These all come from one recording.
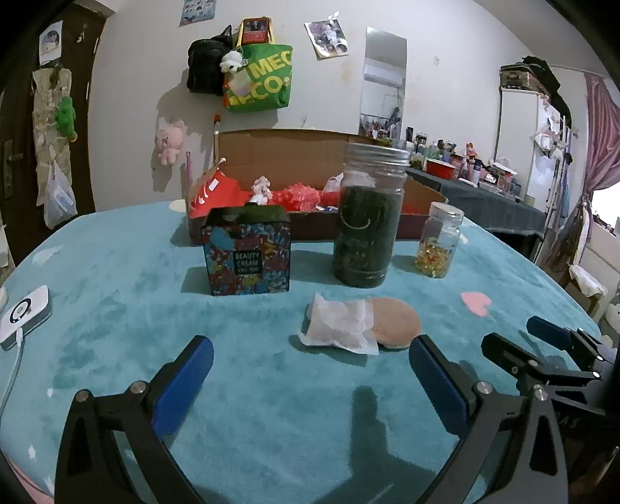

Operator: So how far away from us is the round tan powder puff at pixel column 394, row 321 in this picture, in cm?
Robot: 16.4 cm
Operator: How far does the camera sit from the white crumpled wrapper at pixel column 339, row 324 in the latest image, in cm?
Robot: 15.5 cm
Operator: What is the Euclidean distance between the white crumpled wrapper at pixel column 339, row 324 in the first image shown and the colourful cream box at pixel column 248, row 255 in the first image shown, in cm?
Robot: 8.5 cm
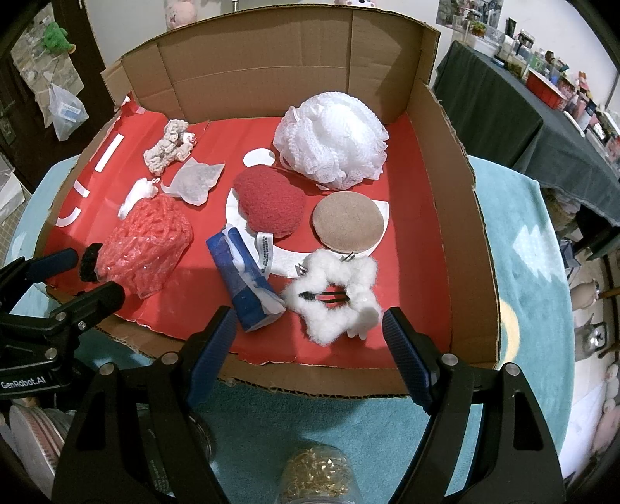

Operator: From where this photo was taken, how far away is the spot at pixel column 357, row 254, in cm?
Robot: 16.9 cm
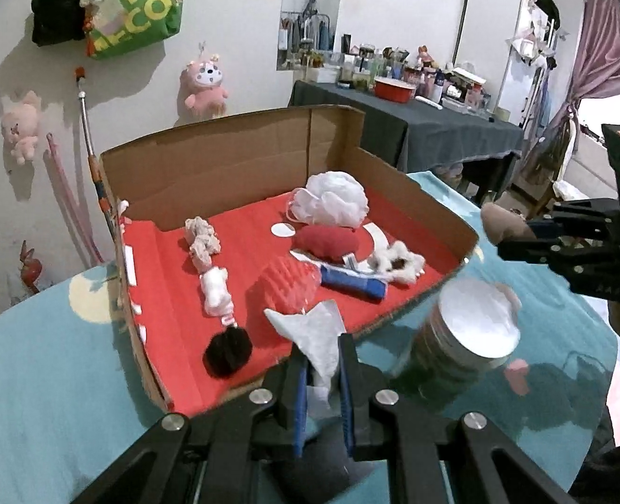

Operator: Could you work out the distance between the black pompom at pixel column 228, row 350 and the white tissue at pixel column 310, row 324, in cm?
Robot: 12.0 cm
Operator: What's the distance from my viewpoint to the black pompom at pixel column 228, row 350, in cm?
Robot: 21.2 cm
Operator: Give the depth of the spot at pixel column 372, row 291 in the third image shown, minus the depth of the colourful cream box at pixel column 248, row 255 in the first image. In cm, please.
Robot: 11.4 cm
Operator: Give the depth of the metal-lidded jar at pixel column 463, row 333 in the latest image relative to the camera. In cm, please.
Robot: 13.1 cm
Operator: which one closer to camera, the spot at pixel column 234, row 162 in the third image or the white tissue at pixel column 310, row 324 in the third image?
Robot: The white tissue at pixel column 310, row 324 in the third image
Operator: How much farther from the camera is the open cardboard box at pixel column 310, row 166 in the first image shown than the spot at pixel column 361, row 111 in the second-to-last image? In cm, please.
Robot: 32.8 cm
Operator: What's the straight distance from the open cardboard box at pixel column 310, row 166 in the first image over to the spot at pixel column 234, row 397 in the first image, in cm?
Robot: 47.3 cm
